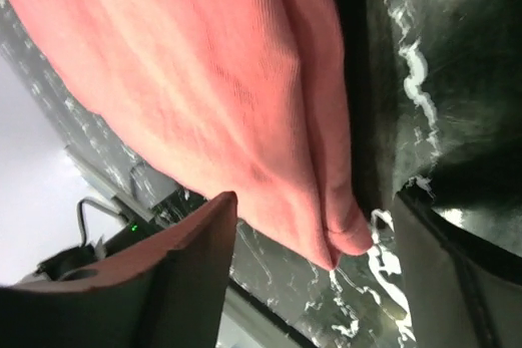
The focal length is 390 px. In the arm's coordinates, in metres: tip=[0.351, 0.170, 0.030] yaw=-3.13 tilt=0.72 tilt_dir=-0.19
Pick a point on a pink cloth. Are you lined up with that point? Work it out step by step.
Pink cloth: at (186, 21)
Going straight down, the gripper lands at: (313, 199)
Gap right in the picture ≈ -0.053 m
Gap up in the picture ≈ 0.057 m
Picture right, in the arm's axes = (cos(yaw), sin(yaw)) = (cos(-3.13), sin(-3.13)) = (-1.000, -0.012)
Picture up, in the arm's axes = (-sin(yaw), cos(yaw)) = (0.012, -1.000)
Move = gap right × picture right + gap up × picture up = -0.053 × (-1.000, -0.012) + 0.057 × (0.012, -1.000) = (0.054, -0.056) m
Target = tip + move = (0.351, 0.170) + (0.054, -0.056) = (0.405, 0.114) m
Length of the move = √(0.054² + (-0.056)²) = 0.078 m
Lined up (within 0.02 m)? 0.078 ≥ 0.02, so no
